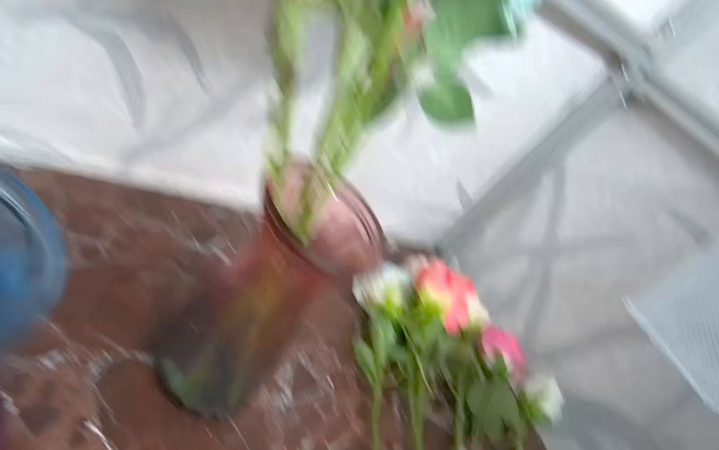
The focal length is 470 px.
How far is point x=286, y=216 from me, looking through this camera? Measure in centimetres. 30.7 centimetres from the camera.
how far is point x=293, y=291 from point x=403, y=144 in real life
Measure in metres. Roughly 0.452 metres in a straight line.
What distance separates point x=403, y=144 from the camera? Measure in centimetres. 74.2 centimetres, roughly.
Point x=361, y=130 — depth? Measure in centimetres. Maybe 30.0 centimetres.
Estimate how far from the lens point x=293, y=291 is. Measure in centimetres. Close to 32.9 centimetres.
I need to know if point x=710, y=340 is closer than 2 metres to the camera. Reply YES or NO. YES.
